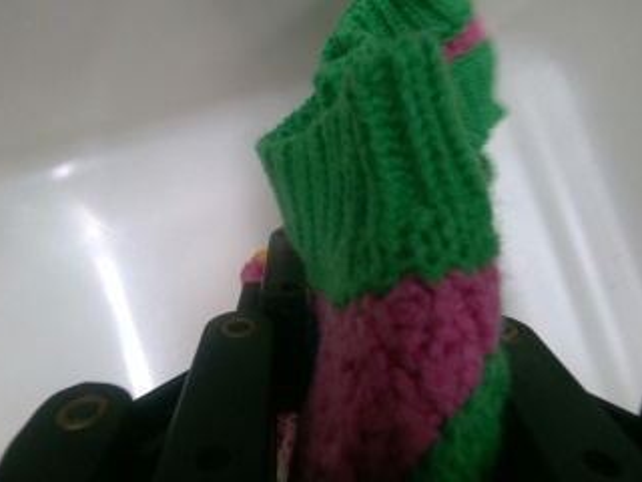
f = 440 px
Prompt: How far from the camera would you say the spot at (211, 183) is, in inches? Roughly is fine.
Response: 6 inches

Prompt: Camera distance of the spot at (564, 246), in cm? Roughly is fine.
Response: 17 centimeters

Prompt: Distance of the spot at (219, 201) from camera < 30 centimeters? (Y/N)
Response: Y

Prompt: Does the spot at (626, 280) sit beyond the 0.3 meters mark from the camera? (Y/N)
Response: N

